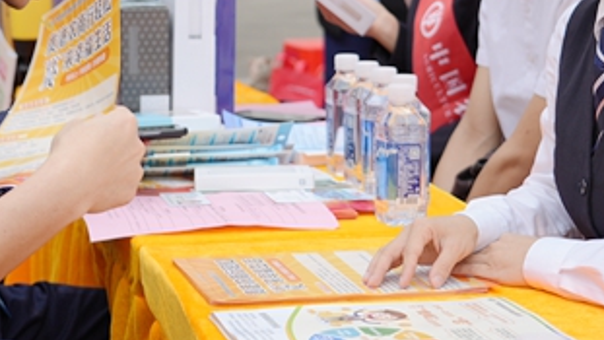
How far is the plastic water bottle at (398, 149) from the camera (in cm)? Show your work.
Edge pixels: (402, 74), (402, 225)
Physical span ≈ 24.6 cm
Span in the image = 225 − 74 = 151 px
Focal length ≈ 1320 px
Distance from the camera = focal length × physical span ÷ span in the image = 1320 × 24.6 ÷ 151 = 215.0 cm
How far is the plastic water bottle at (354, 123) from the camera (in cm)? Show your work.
Edge pixels: (365, 60), (346, 180)
Physical span ≈ 22.7 cm
Span in the image = √((365 − 346)² + (180 − 60)²) = 121 px
Distance from the camera = focal length × physical span ÷ span in the image = 1320 × 22.7 ÷ 121 = 247.6 cm
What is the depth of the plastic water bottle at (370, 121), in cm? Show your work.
Edge pixels: (385, 65), (362, 190)
Physical span ≈ 22.4 cm
Span in the image = √((385 − 362)² + (190 − 65)²) = 127 px
Distance from the camera = focal length × physical span ÷ span in the image = 1320 × 22.4 ÷ 127 = 232.8 cm
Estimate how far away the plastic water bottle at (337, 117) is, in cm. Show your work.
Edge pixels: (345, 53), (331, 170)
Physical span ≈ 23.0 cm
Span in the image = √((345 − 331)² + (170 − 53)²) = 118 px
Distance from the camera = focal length × physical span ÷ span in the image = 1320 × 23.0 ÷ 118 = 257.3 cm
